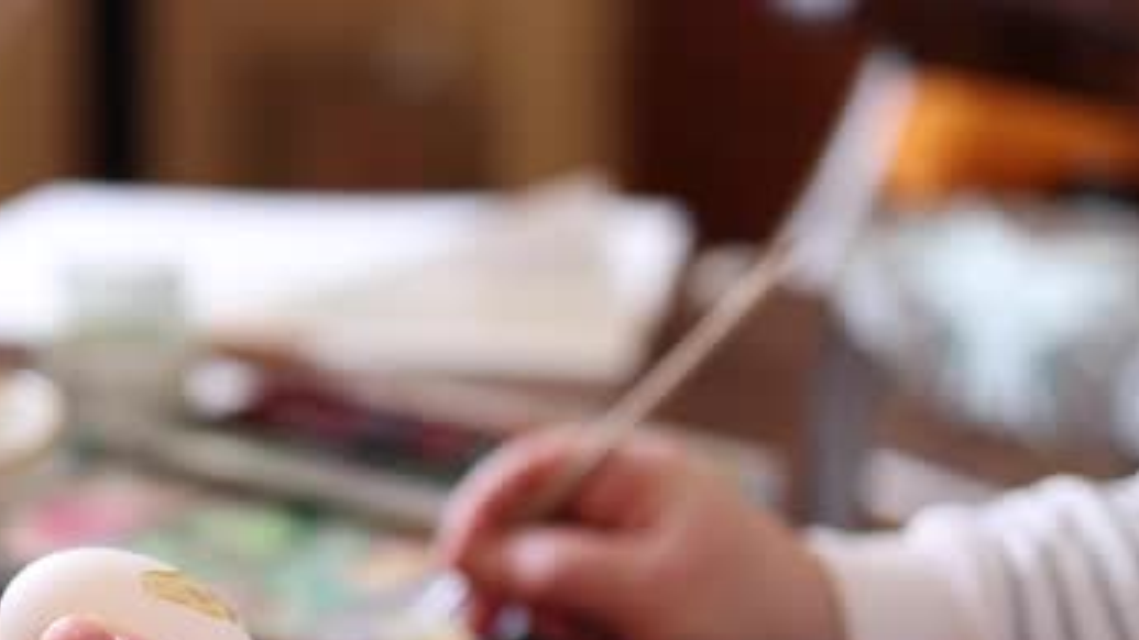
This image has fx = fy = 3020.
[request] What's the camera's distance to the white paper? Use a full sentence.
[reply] Judging by eye, the white paper is 135.7 centimetres from the camera.
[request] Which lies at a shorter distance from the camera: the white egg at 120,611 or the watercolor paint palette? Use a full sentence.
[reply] Between the white egg at 120,611 and the watercolor paint palette, the one that comes first in depth is the white egg.
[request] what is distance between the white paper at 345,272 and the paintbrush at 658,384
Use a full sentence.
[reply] The real-world distance between the white paper at 345,272 and the paintbrush at 658,384 is approximately 54.7 centimetres.
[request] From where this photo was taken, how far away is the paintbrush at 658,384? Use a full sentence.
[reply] The camera's distance to the paintbrush at 658,384 comes out to 82.1 centimetres.
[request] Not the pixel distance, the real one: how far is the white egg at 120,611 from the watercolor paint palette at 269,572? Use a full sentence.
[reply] The white egg at 120,611 and the watercolor paint palette at 269,572 sit about 22.9 centimetres from each other.
